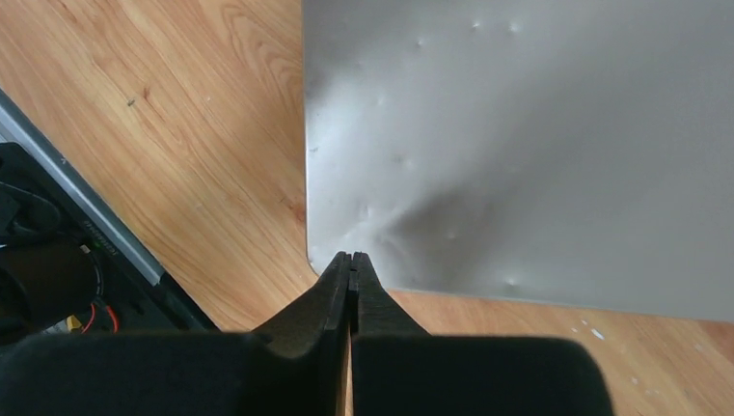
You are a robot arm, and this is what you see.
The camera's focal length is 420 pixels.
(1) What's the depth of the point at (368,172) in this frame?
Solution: 7.0 inches
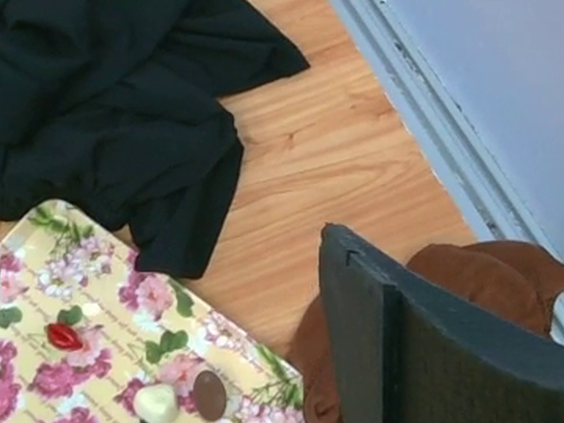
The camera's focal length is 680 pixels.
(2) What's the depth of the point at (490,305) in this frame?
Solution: 21.1 inches
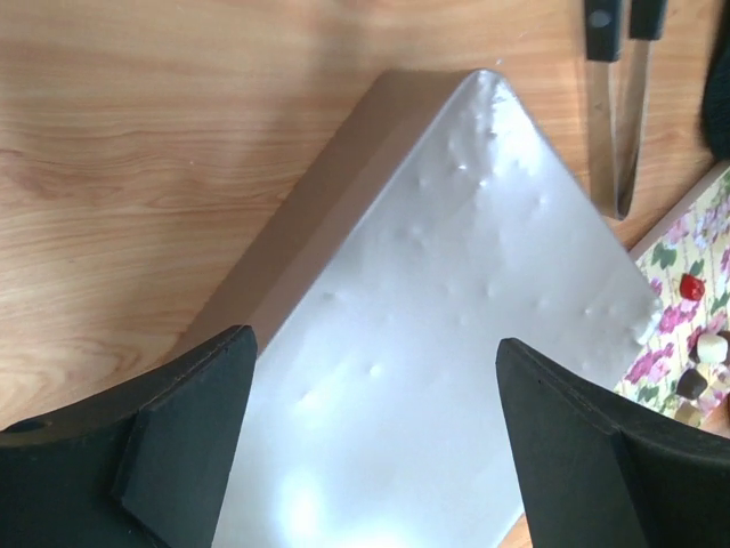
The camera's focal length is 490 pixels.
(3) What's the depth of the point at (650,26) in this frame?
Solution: 10.8 inches
